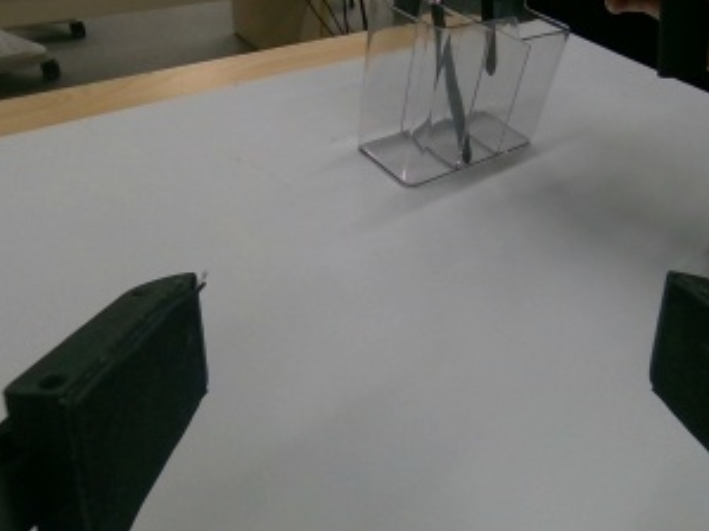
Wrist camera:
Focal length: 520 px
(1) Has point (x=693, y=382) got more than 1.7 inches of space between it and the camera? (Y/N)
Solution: Y
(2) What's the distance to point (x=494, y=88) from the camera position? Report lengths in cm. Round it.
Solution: 32 centimetres
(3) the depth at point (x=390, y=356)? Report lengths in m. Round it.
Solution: 0.23 metres
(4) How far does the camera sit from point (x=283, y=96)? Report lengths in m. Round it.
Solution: 0.41 metres
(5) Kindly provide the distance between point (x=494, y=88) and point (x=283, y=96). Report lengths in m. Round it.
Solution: 0.17 metres
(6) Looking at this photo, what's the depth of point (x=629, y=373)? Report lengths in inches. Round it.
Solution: 9 inches
